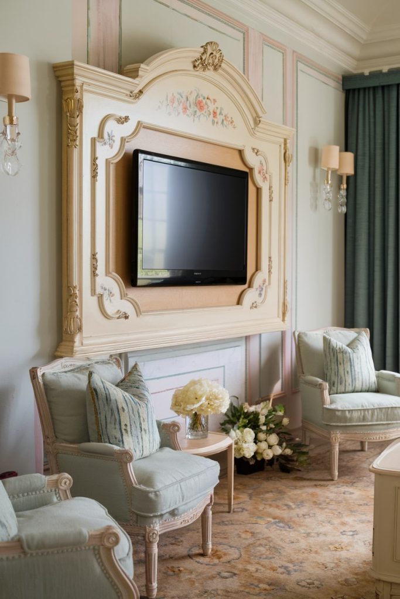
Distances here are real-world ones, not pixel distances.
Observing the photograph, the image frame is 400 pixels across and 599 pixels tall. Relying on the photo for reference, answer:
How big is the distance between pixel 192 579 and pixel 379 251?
3.60 metres

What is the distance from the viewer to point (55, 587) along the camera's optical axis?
197 centimetres

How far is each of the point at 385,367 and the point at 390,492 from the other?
10.2ft

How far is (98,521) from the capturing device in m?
2.19

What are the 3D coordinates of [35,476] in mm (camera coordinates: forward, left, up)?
(2434, 591, -637)

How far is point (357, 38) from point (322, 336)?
2478mm

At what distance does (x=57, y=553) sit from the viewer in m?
1.98

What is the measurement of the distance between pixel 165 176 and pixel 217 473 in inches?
64.4

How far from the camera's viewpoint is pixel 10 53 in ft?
8.86

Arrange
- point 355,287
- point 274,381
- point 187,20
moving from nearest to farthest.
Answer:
point 187,20, point 274,381, point 355,287

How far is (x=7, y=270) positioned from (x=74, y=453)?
0.85 metres

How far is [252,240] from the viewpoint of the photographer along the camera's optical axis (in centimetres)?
455

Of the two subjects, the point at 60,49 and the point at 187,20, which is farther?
the point at 187,20

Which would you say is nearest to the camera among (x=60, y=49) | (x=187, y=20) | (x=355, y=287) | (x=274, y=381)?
(x=60, y=49)

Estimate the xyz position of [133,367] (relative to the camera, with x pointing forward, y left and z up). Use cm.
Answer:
(319, 31, -32)

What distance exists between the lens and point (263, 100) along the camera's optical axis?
15.5 feet

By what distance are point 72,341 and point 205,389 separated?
27.5 inches

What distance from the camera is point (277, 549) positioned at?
315cm

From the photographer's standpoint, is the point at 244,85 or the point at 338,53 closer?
the point at 244,85

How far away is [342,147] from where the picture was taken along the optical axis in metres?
5.79

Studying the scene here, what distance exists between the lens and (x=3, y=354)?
9.82 feet

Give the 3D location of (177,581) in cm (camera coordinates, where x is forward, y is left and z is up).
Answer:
(282, 10, -118)

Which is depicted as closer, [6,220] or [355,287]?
[6,220]
